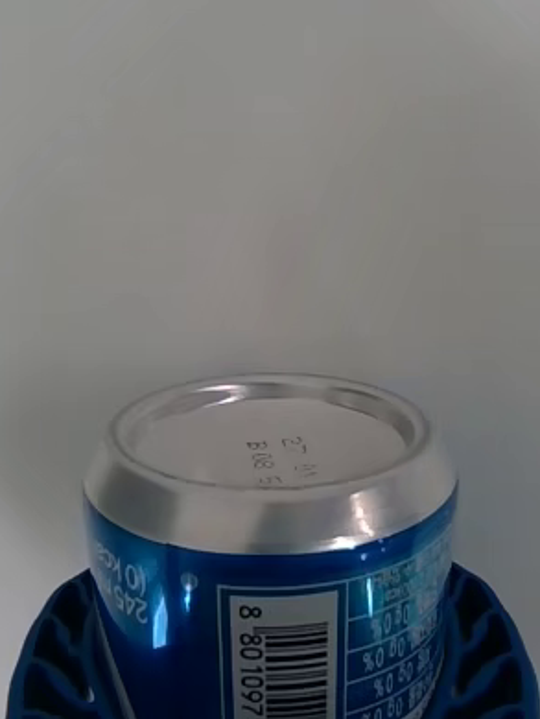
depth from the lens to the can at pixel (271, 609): 9.1 centimetres.
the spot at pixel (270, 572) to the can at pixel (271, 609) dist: 0.5 centimetres.
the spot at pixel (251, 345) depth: 13.8 centimetres.
